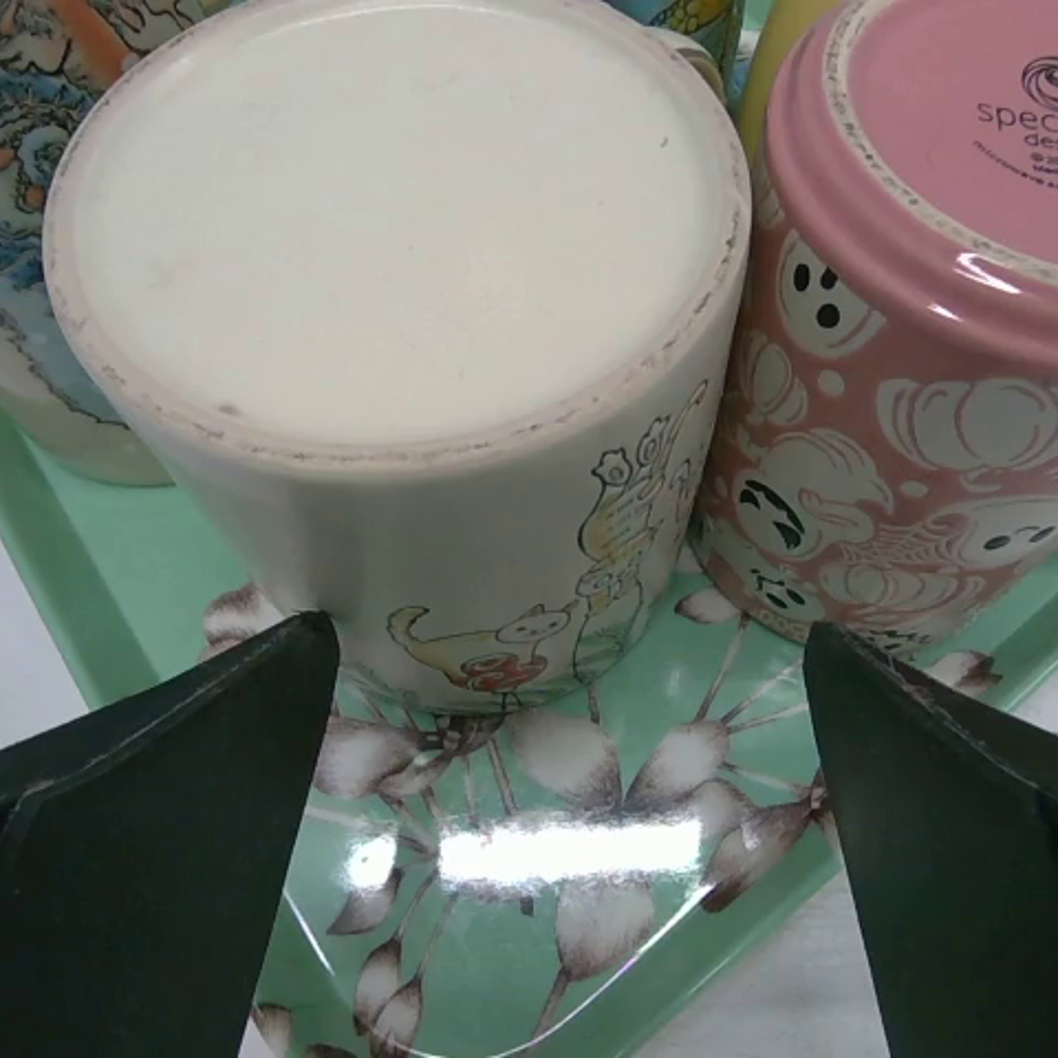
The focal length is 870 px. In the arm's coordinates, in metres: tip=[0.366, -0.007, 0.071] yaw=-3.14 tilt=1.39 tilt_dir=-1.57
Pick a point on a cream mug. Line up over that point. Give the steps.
Cream mug: at (402, 287)
Spot straight below the gripper: (565, 638)
Offset right in the picture: about -0.021 m
Offset up in the picture: about 0.026 m
Picture right, in the arm's axes = (cos(yaw), sin(yaw)) = (cos(-3.14), sin(-3.14)) = (-1.000, -0.002)
Picture up, in the arm's axes = (-sin(yaw), cos(yaw)) = (0.002, -1.000)
Move = offset right * picture right + offset up * picture up = -0.021 * (-1.000, -0.002) + 0.026 * (0.002, -1.000) = (0.021, -0.026) m
Target = tip + move = (0.366, -0.007) + (0.021, -0.026) = (0.387, -0.033) m
Length of the move = sqrt(0.021^2 + (-0.026)^2) = 0.033 m
Lined up before moving (within 0.02 m)? 0.033 >= 0.02, so no
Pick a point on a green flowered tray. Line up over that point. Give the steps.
Green flowered tray: at (527, 882)
Spot straight below the gripper: (565, 638)
Offset right in the picture: about -0.007 m
Offset up in the picture: about -0.032 m
Picture right, in the arm's axes = (cos(yaw), sin(yaw)) = (cos(-3.14), sin(-3.14)) = (-1.000, -0.002)
Picture up, in the arm's axes = (-sin(yaw), cos(yaw)) = (0.002, -1.000)
Move = offset right * picture right + offset up * picture up = -0.007 * (-1.000, -0.002) + (-0.032) * (0.002, -1.000) = (0.007, 0.032) m
Target = tip + move = (0.366, -0.007) + (0.007, 0.032) = (0.373, 0.025) m
Length of the move = sqrt(0.007^2 + 0.032^2) = 0.033 m
Lined up before moving (within 0.02 m)? 0.033 >= 0.02, so no
